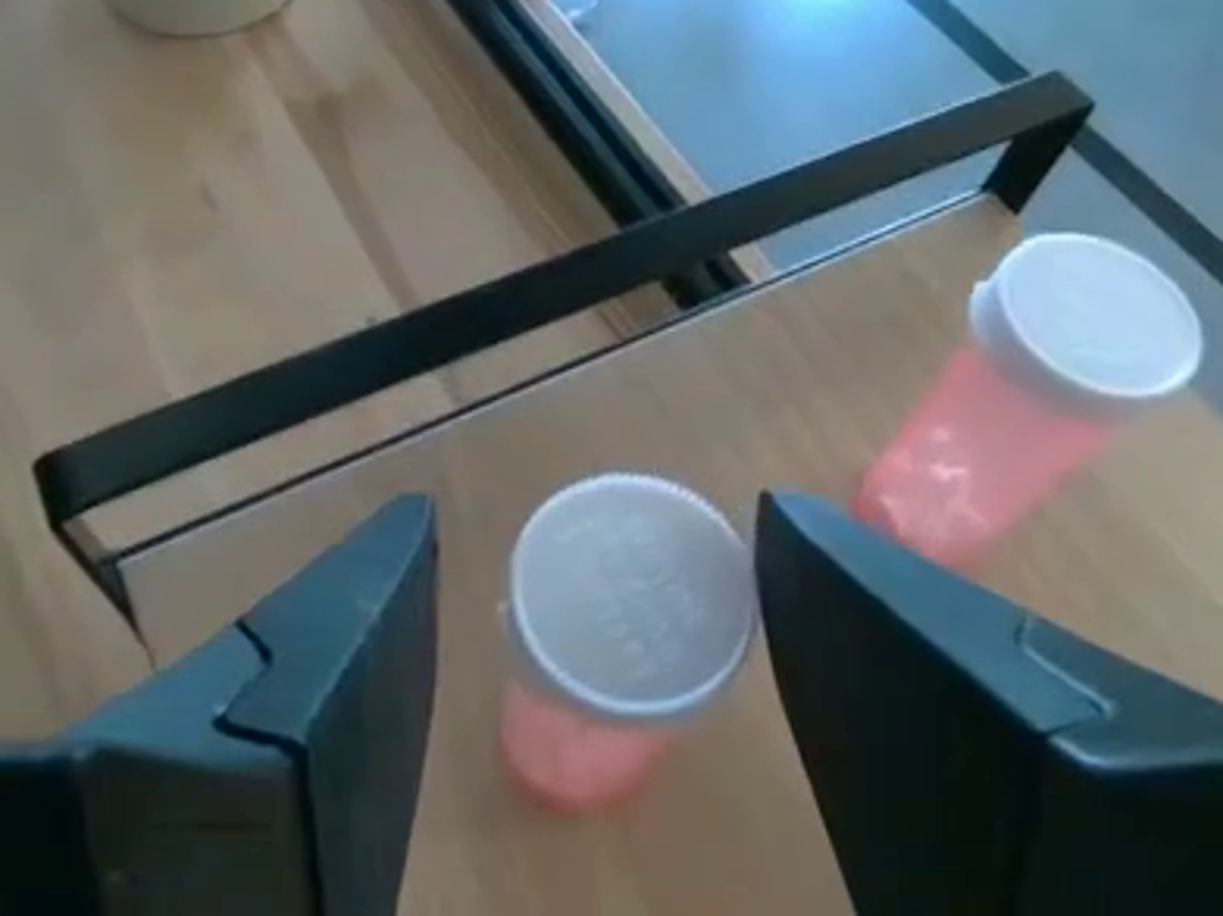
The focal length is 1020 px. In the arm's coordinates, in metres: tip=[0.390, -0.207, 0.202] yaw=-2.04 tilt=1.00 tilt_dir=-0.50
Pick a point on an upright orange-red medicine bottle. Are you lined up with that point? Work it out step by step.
Upright orange-red medicine bottle: pixel (617, 633)
Where the gripper would land if lowered vertically: (616, 530)
Gap right in the picture ≈ -0.001 m
Gap up in the picture ≈ -0.012 m
Picture right, in the arm's axes = (cos(yaw), sin(yaw)) = (cos(-2.04), sin(-2.04)) = (-0.452, -0.892)
Picture up, in the arm's axes = (-sin(yaw), cos(yaw)) = (0.892, -0.452)
Move = gap right · picture right + gap up · picture up = -0.001 · (-0.452, -0.892) + (-0.012) · (0.892, -0.452) = (-0.010, 0.006) m
New position = tip + move = (0.390, -0.207) + (-0.010, 0.006) = (0.380, -0.201) m
Length of the move = √((-0.010)² + 0.006²) = 0.012 m
Lined up (within 0.02 m)? 0.012 < 0.02, so yes
